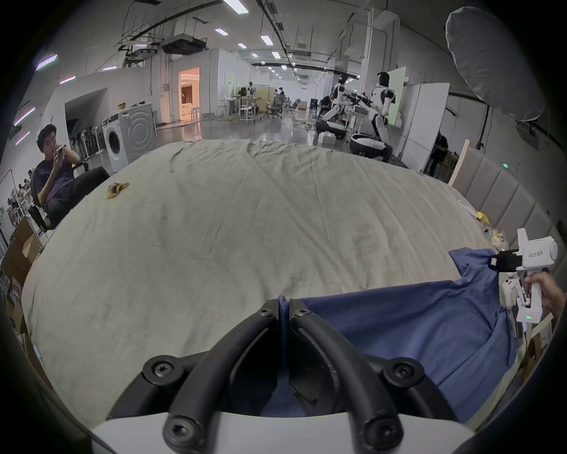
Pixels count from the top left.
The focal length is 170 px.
The camera is separated from the point at 360,192 by 45.8 centimetres.
The distance from the camera to the point at 311,206 minus the distance to the point at 214,291 comes out to 17.0 centimetres.
For the point at 299,241 versus the point at 417,168, the deeper object is the point at 417,168.
Of the two, the point at 420,274 and the point at 170,218, the one nearest the camera is the point at 420,274.
The point at 299,241 lies at a distance from the point at 311,206 of about 11.7 centimetres.
